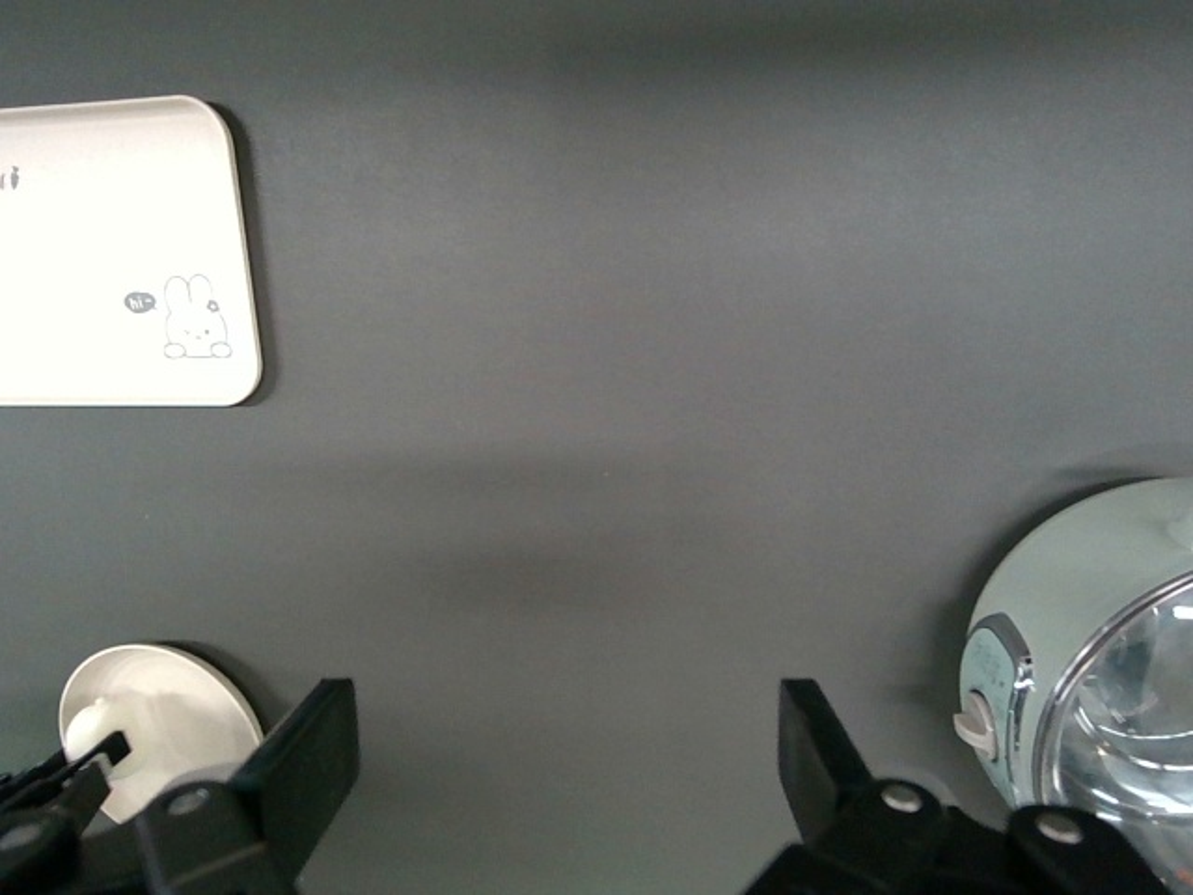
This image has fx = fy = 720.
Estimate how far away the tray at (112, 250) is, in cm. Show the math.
Real size ≈ 23.0 cm
Opposite edges: (131, 99), (131, 407)
Apparent size = 407 - 99 = 308 px
Depth = focal length * real size / apparent size = 720 * 23.0 / 308 = 53.8 cm
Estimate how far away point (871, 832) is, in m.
0.097
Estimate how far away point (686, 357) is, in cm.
49.4
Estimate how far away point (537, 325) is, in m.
0.507
